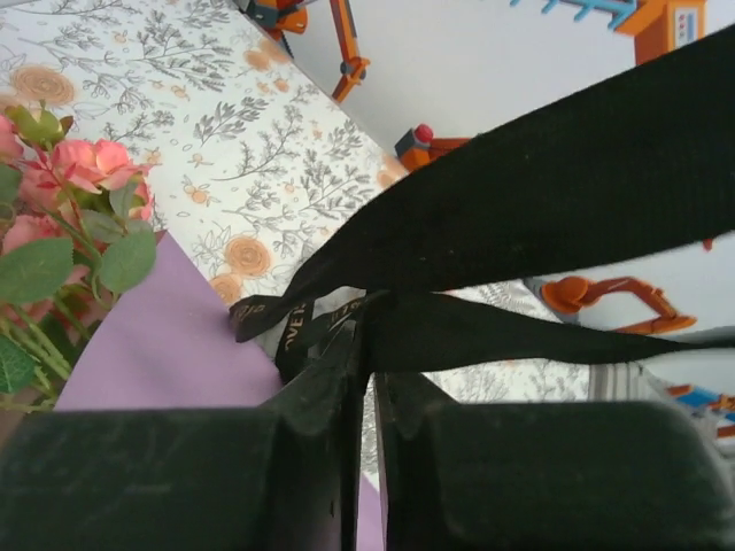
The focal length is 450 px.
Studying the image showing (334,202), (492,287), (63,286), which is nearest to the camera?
(63,286)

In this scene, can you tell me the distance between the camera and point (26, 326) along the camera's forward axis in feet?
0.760

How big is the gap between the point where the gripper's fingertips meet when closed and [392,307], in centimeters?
3.6

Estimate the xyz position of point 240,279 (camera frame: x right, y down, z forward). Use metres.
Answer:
(-0.100, 0.003, 0.368)

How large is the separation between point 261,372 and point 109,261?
0.381 ft

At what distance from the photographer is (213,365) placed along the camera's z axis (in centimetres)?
28.3

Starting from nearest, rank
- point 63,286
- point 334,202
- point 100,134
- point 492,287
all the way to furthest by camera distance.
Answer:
point 63,286
point 100,134
point 334,202
point 492,287

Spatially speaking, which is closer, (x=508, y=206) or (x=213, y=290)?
(x=508, y=206)

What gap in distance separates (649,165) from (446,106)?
1.772ft

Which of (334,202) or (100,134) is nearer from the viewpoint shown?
(100,134)

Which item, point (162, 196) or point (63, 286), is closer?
point (63, 286)

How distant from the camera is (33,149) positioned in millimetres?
281

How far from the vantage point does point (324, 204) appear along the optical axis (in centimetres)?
46.2

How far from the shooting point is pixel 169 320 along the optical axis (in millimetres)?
280

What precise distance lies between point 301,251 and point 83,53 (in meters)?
0.251

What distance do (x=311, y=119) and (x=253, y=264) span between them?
0.703 ft

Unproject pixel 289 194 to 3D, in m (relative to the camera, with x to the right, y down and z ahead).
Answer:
(-0.071, -0.080, 0.440)

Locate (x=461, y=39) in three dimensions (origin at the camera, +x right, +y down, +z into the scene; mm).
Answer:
(114, -276, 521)

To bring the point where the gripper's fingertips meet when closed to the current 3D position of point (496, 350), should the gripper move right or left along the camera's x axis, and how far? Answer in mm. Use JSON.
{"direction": "right", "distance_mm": 28}

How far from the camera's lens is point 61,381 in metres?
0.232

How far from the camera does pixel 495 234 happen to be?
0.300 ft

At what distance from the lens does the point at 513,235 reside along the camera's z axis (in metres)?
0.090

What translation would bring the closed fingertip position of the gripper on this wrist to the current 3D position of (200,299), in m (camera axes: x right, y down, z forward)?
(-0.112, -0.003, 0.155)

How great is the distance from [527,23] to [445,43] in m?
0.093

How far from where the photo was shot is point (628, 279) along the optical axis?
2.015 ft

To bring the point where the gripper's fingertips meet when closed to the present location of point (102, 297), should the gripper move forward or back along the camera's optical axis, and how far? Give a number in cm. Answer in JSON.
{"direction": "forward", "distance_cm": 11.8}

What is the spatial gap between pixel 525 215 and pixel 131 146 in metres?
0.369
